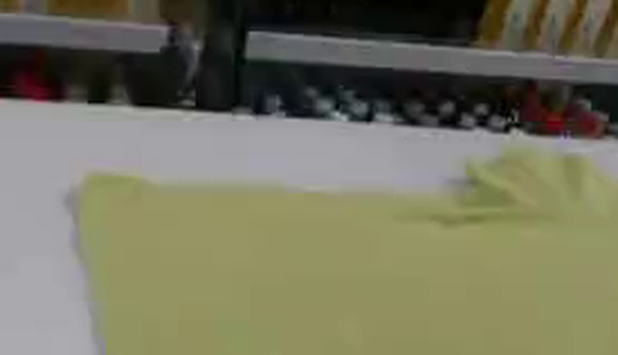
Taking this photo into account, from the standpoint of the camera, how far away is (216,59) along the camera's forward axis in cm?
100.1

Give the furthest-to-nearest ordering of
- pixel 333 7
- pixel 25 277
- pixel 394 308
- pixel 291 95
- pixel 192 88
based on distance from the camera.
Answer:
pixel 291 95, pixel 333 7, pixel 192 88, pixel 394 308, pixel 25 277

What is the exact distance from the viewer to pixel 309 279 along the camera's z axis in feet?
1.30

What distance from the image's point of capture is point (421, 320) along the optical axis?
0.38 meters

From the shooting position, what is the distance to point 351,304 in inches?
15.02

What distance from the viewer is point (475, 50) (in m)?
1.26

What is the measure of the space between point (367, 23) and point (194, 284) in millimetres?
901

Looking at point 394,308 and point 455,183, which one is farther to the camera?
point 455,183

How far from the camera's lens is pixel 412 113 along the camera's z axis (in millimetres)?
1398

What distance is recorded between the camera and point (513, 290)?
427 millimetres

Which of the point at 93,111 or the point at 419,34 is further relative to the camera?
the point at 419,34

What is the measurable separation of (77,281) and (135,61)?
36.85 inches

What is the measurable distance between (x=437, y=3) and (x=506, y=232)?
2.643ft

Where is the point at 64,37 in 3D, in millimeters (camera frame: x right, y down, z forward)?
(-335, -192, 991)

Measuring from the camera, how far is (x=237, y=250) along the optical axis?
406 mm

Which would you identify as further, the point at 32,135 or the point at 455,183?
the point at 455,183

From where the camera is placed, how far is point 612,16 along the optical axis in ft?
4.47

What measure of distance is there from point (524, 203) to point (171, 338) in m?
0.31

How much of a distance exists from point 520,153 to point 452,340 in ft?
0.91

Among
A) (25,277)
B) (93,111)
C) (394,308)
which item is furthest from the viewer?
(93,111)

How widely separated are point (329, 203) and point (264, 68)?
90.9 cm

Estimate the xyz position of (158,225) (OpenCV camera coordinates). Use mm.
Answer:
(-86, 27, 412)

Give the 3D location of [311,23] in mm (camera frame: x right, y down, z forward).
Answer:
(-1, -236, 1170)
